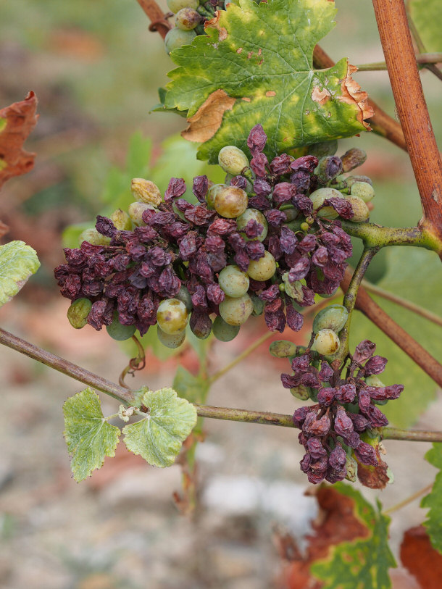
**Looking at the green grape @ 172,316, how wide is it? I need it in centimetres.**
Just about 1.2 cm.

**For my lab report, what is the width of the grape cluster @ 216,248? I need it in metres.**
Looks like 0.065 m.

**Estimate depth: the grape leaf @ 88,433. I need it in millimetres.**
Roughly 397 mm from the viewpoint.

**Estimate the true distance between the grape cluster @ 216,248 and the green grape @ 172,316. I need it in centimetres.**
I get 3.3 cm.

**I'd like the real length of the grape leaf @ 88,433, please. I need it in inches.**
1.4 in, roughly.

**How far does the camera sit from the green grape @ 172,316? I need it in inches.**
The camera is 14.9 in from the green grape @ 172,316.

